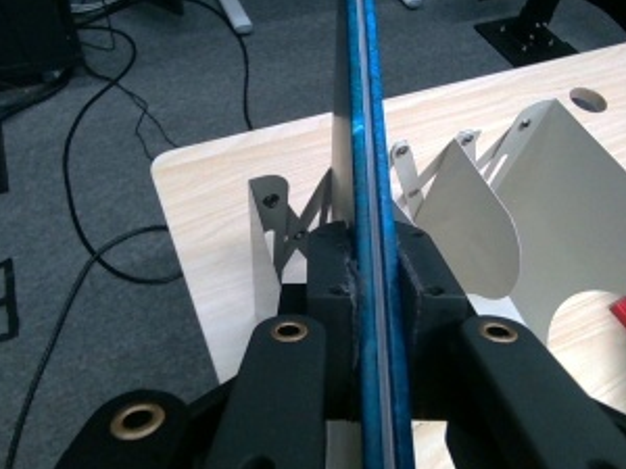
<question>the spot at pixel (x=92, y=92) or the spot at pixel (x=451, y=119) nearer to camera</question>
<answer>The spot at pixel (x=451, y=119) is nearer the lens.</answer>
<question>the spot at pixel (x=255, y=392) or the spot at pixel (x=113, y=167) nearer to camera</question>
<answer>The spot at pixel (x=255, y=392) is nearer the lens.</answer>
<question>the spot at pixel (x=480, y=265) or the spot at pixel (x=165, y=103) nearer to camera</question>
<answer>The spot at pixel (x=480, y=265) is nearer the lens.</answer>
<question>Can you tell how far the spot at pixel (x=134, y=138) is from the camera (m)?</question>
<answer>It's roughly 1.35 m from the lens.</answer>
<question>In the actual world, the spot at pixel (x=451, y=119) is how far from the spot at pixel (x=92, y=92) (m)?</question>
<answer>My estimate is 1.28 m.</answer>
